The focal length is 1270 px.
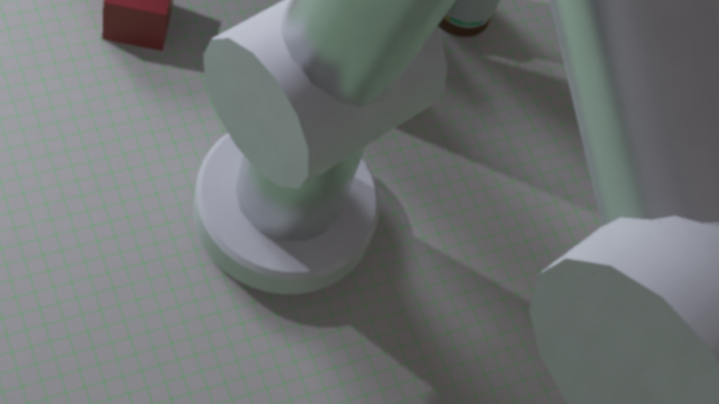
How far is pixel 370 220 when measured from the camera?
3.251 feet

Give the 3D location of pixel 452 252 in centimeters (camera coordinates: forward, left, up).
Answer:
(103.2, -7.6, -4.1)

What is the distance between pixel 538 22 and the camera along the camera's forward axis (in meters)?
1.17

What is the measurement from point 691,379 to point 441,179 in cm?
60.7

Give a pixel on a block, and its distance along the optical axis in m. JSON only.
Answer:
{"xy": [138, 2], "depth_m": 1.029}

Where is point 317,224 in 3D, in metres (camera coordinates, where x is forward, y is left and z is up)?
(0.955, 0.031, -0.017)

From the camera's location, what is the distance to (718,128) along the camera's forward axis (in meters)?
0.48

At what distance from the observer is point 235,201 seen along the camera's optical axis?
976 mm

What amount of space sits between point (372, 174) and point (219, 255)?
0.463ft

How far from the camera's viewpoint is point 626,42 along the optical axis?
483mm

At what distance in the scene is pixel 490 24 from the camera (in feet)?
3.79

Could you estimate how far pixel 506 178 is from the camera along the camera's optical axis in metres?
1.08

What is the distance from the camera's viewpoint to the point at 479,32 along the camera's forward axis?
45.06 inches
